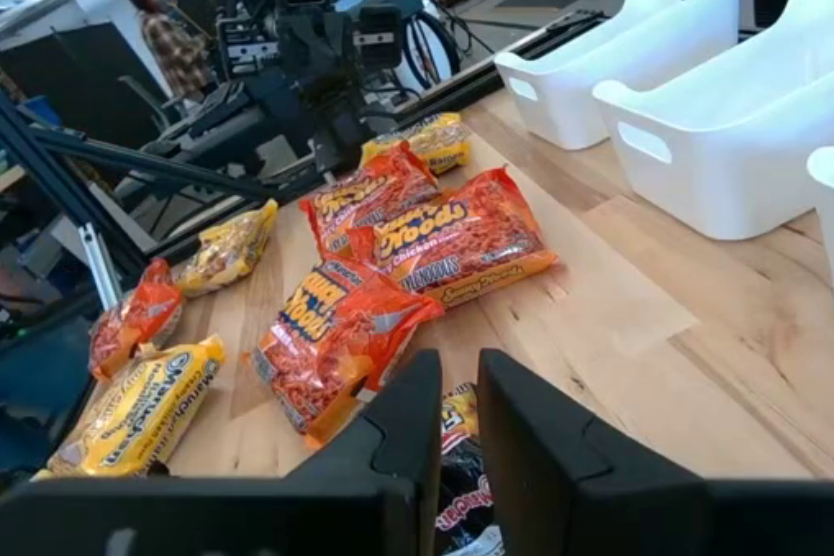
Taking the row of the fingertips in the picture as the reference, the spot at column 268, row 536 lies below it.
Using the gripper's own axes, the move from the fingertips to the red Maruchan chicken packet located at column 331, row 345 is 59 mm left, 92 mm down and 189 mm forward.
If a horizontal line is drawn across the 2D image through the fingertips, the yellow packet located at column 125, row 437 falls below it.
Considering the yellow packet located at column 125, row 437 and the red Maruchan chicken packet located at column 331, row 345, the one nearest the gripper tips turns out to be the red Maruchan chicken packet.
